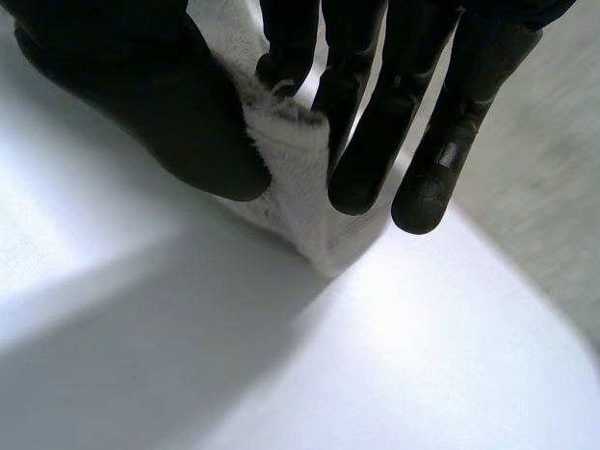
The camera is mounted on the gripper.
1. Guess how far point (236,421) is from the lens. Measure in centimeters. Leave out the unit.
17.5
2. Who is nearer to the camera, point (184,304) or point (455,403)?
point (184,304)
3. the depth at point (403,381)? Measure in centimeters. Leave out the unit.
26.9
